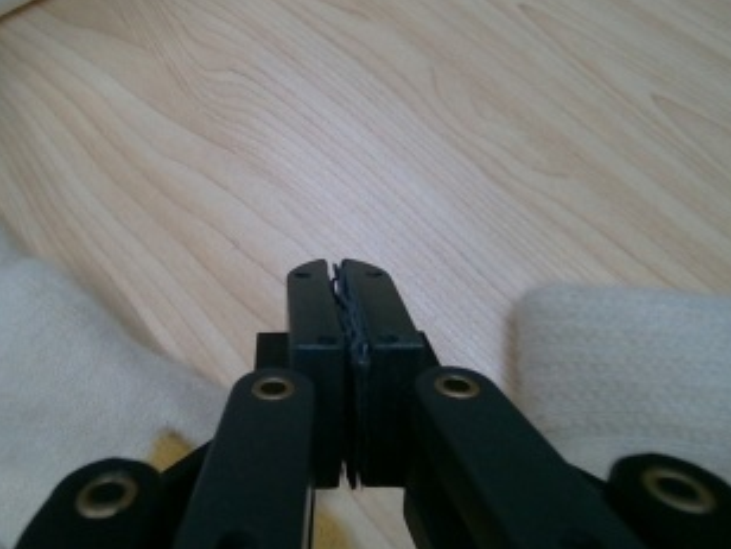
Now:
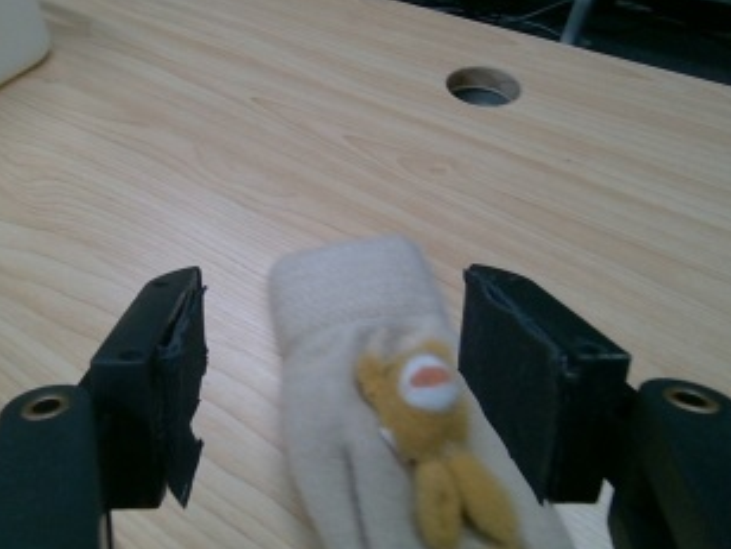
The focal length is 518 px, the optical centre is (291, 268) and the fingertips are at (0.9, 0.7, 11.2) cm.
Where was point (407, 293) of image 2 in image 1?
out of view
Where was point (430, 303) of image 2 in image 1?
out of view
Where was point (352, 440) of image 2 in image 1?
out of view
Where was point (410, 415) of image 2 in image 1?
out of view
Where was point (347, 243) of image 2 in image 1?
[661, 295]
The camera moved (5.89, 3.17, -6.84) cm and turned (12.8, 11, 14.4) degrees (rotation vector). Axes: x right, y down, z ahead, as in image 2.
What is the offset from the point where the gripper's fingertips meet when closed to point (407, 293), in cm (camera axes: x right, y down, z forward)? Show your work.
Match in image 1: out of view, so can't triangulate
Estimated depth ≈ 22.4 cm
Right of the camera = (x - centre x) · depth / focal length = (407 - 291) · 22.4 / 518 = 5.0 cm
Down from the camera = (y - centre y) · depth / focal length = (293 - 268) · 22.4 / 518 = 1.1 cm
Offset = (right, down, depth) - fingertips = (5.0, 1.1, 22.4) - (0.9, 0.7, 11.2) = (4.1, 0.4, 11.2) cm
Would closing now pinch that exact spot? no
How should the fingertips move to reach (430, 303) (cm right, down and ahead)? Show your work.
Match in image 1: out of view, so can't triangulate
Estimated depth ≈ 22.4 cm
Right of the camera = (x - centre x) · depth / focal length = (430 - 291) · 22.4 / 518 = 6.0 cm
Down from the camera = (y - centre y) · depth / focal length = (303 - 268) · 22.4 / 518 = 1.5 cm
Offset = (right, down, depth) - fingertips = (6.0, 1.5, 22.4) - (0.9, 0.7, 11.2) = (5.1, 0.8, 11.2) cm
Would closing now pinch that exact spot? no
